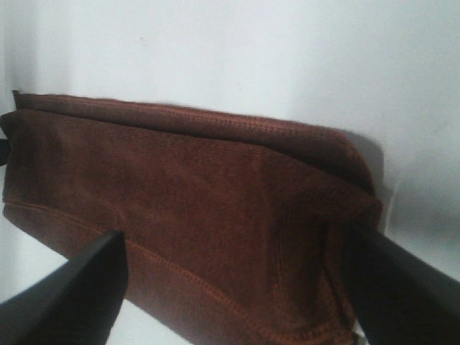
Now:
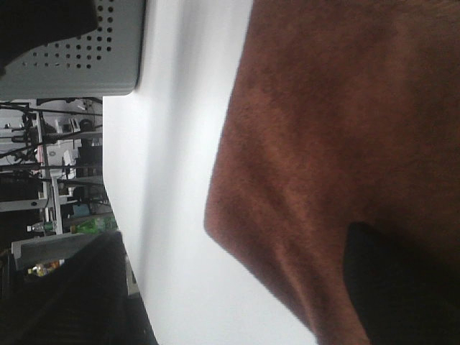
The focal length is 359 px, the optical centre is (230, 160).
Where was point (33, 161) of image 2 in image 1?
out of view
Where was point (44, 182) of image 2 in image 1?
out of view
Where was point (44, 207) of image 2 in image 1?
out of view
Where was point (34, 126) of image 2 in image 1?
out of view
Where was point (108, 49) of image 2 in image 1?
out of view
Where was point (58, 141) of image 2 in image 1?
out of view
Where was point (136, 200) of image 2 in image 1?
out of view
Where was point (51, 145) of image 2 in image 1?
out of view
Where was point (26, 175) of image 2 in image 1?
out of view
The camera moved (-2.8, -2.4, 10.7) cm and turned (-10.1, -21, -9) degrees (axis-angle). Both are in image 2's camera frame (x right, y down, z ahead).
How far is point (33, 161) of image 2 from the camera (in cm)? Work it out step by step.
Same point in image 1: out of view, so can't triangulate
Depth by eye: about 317.3 cm
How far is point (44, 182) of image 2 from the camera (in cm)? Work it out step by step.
Same point in image 1: out of view, so can't triangulate
Depth by eye: about 308.0 cm
